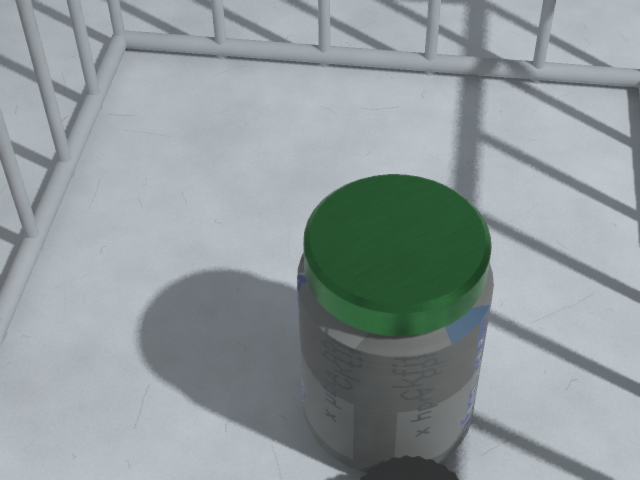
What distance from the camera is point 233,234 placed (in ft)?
1.534

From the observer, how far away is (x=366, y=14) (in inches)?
22.59

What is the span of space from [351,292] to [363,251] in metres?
0.017

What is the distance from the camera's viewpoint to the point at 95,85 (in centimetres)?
51.3

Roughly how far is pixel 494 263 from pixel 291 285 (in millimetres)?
87

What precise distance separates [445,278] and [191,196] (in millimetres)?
191

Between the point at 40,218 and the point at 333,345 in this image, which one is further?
the point at 40,218

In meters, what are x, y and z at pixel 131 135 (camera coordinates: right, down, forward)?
(-0.090, -0.050, 0.512)

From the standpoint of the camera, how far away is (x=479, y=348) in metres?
0.350

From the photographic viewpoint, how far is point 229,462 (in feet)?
1.284

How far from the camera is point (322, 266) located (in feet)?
1.068

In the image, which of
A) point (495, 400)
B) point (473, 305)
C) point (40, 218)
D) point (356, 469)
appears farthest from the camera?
point (40, 218)

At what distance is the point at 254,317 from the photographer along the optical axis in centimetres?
43.6

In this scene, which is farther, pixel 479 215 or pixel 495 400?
pixel 495 400

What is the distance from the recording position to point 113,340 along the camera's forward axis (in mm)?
430

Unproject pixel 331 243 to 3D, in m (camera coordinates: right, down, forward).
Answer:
(0.004, 0.001, 0.332)

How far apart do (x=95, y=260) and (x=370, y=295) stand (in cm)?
18.0

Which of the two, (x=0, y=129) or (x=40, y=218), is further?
(x=40, y=218)

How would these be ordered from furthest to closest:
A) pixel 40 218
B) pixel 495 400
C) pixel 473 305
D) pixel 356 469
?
1. pixel 40 218
2. pixel 495 400
3. pixel 356 469
4. pixel 473 305

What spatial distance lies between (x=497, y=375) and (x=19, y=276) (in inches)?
7.79

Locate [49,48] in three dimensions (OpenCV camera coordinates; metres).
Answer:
(-0.141, -0.100, 0.558)

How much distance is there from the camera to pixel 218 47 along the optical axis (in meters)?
0.543

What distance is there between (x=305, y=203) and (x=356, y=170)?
0.031 m
